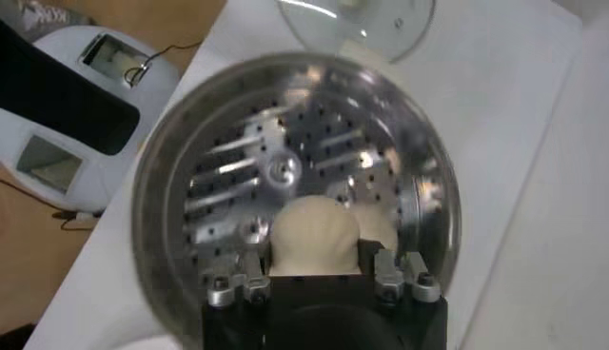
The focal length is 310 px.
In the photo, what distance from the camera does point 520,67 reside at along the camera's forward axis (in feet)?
1.863

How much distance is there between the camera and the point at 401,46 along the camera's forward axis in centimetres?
54.1

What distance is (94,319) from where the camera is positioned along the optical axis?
0.450 m

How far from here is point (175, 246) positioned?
0.325m

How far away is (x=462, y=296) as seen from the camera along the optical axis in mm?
508

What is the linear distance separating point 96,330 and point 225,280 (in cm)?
42.9

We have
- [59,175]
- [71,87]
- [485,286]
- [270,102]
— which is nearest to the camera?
[270,102]

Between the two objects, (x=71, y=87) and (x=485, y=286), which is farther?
(x=71, y=87)

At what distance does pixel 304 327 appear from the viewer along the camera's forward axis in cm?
13.0

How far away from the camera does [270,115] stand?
1.167 feet

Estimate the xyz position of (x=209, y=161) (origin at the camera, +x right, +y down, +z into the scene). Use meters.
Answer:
(-0.106, -0.021, 0.343)

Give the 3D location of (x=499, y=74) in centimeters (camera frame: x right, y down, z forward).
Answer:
(34.8, -19.1, 56.1)

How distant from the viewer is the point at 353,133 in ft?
1.198

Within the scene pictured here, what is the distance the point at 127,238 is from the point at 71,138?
63.6 centimetres

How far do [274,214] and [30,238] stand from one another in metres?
1.303

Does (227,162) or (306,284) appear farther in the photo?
(227,162)

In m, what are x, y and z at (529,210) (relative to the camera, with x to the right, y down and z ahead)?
(0.384, 0.052, 0.535)

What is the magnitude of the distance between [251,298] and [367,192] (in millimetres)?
236

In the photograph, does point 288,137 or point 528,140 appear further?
point 528,140

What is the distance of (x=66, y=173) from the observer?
105.2cm

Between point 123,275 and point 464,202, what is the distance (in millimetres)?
553

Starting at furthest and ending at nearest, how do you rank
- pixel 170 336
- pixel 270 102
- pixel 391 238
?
pixel 270 102 → pixel 391 238 → pixel 170 336

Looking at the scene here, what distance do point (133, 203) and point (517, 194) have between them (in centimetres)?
58.0
